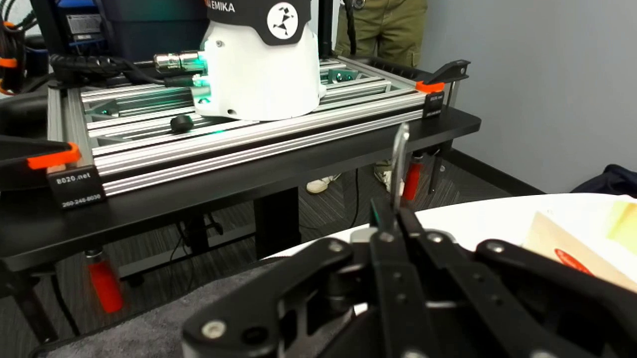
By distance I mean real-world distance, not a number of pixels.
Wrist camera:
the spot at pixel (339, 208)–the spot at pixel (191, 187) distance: 144.2 cm.
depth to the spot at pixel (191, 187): 37.6 cm.
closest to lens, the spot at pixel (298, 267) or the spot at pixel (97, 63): The spot at pixel (298, 267).
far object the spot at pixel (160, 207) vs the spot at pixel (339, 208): The spot at pixel (339, 208).
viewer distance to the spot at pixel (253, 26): 39.0 cm.
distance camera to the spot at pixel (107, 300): 42.5 cm.
